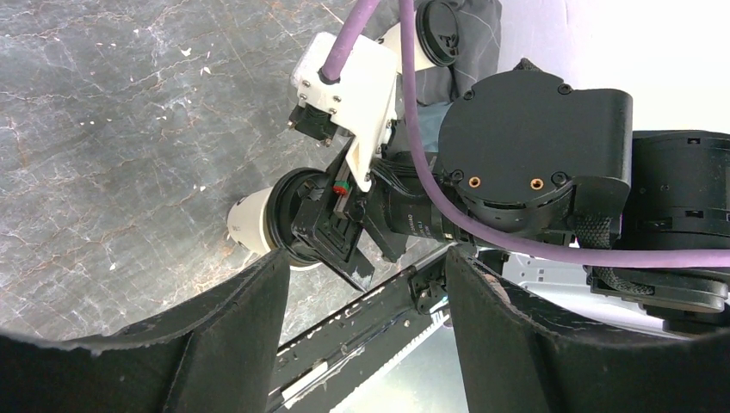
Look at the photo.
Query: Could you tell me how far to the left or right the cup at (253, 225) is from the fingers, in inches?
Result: left by 4.2
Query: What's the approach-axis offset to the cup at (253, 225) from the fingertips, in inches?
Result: 5.0
